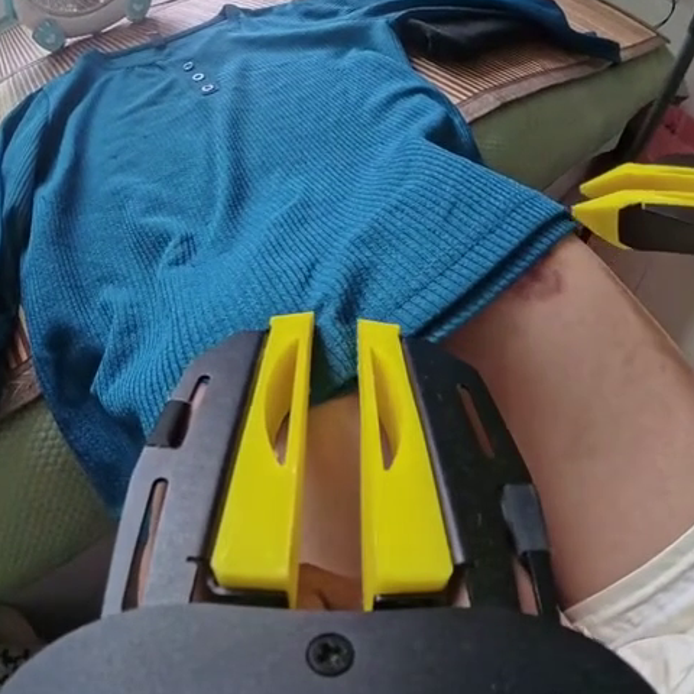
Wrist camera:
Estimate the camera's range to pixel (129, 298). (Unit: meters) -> 0.291 meters.
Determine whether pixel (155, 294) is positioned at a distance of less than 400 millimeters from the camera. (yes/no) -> Yes.
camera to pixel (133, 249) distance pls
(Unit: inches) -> 12.6 inches.
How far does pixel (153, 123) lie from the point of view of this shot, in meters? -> 0.410 meters.
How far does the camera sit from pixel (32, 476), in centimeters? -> 26.3 centimeters.
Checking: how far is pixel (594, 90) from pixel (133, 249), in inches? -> 30.8 inches.
